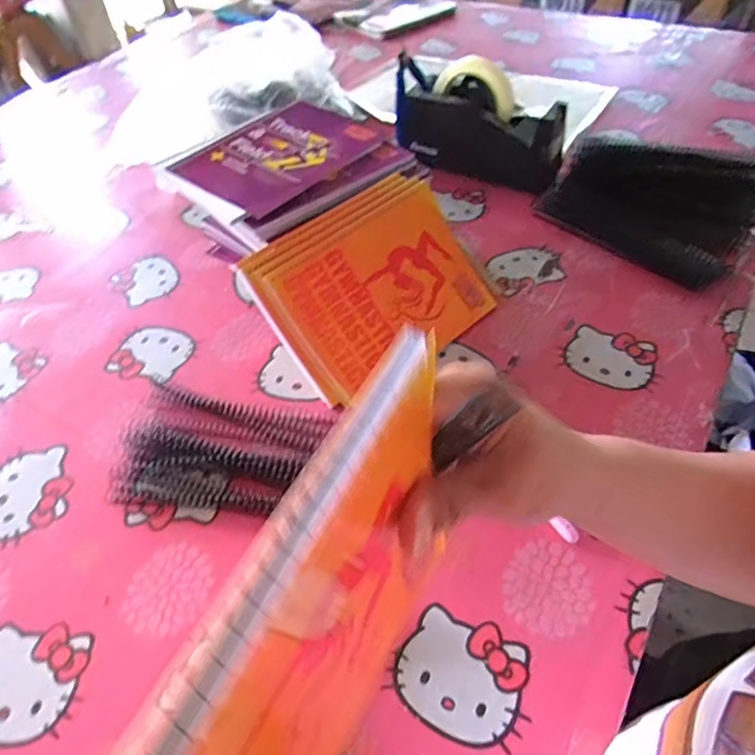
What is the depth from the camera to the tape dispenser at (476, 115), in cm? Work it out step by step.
Opposite edges: (395, 95), (564, 141)
Actual size across the line of sight ~ 22.3 cm
Size in pixels = sqrt((564 - 395)**2 + (141 - 95)**2) = 175 px
Focal length ~ 550 px
Depth = focal length * actual size / size in pixels = 550 * 22.3 / 175 = 70.1 cm
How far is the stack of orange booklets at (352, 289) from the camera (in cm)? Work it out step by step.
Opposite edges: (279, 341), (455, 238)
Actual size across the line of sight ~ 19.8 cm
Size in pixels = sqrt((455 - 279)**2 + (341 - 238)**2) = 204 px
Depth = focal length * actual size / size in pixels = 550 * 19.8 / 204 = 53.4 cm
